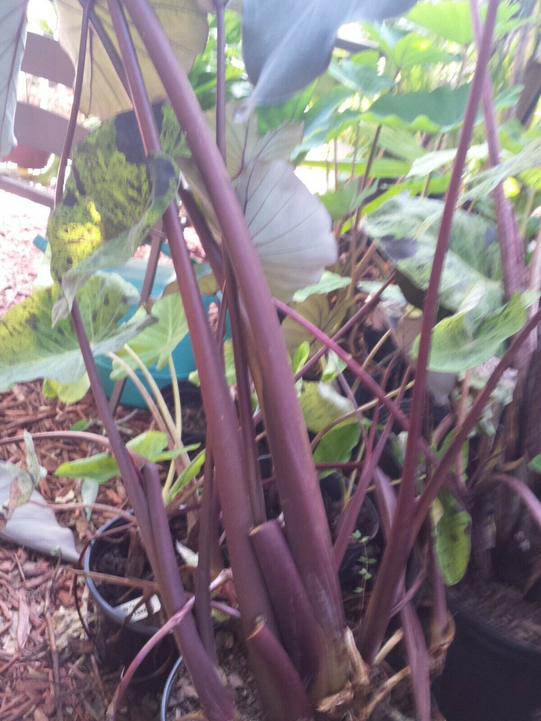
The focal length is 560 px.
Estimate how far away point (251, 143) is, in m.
0.611
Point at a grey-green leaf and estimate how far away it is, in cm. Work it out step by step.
Pixel: (286, 226)
Edges: (259, 160), (296, 346)
Size in pixels = sqrt((296 - 259)^2 + (346 - 160)^2) = 190 px
Real size: about 18.7 cm
Distance from the camera = focal length * real size / size in pixels = 560 * 18.7 / 190 = 55.1 cm
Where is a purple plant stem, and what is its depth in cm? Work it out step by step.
Pixel: (236, 303)
Edges: (214, 3), (254, 522)
Size in pixels = sqrt((254 - 214)^2 + (522 - 3)^2) = 521 px
Real size: about 51.6 cm
Distance from the camera = focal length * real size / size in pixels = 560 * 51.6 / 521 = 55.5 cm
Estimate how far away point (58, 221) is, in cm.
49.3
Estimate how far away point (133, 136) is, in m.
0.499
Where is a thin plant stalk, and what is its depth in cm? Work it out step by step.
Pixel: (356, 371)
Edges: (274, 299), (434, 456)
Size in pixels = sqrt((434 - 274)^2 + (456 - 299)^2) = 224 px
Real size: about 25.4 cm
Distance from the camera = focal length * real size / size in pixels = 560 * 25.4 / 224 = 63.5 cm
